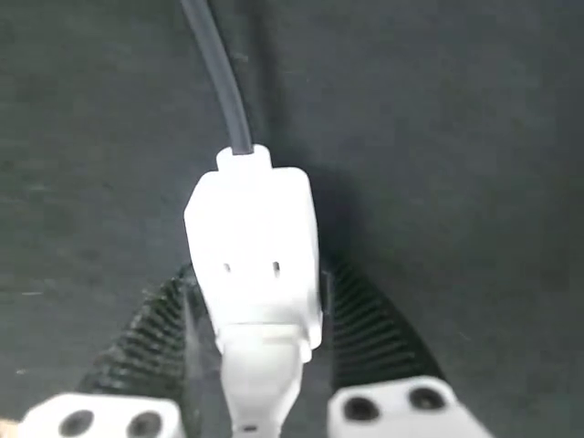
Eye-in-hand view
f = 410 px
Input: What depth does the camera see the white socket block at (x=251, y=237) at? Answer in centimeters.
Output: 9.4 centimeters.
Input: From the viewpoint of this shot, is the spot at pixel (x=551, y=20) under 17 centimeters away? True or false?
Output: True.
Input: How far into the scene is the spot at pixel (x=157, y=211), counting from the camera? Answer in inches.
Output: 4.5 inches.
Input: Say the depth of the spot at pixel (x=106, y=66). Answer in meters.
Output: 0.095 meters.
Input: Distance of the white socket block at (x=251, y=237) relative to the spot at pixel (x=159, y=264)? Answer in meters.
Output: 0.043 meters.
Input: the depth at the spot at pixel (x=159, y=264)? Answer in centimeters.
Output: 12.3 centimeters.
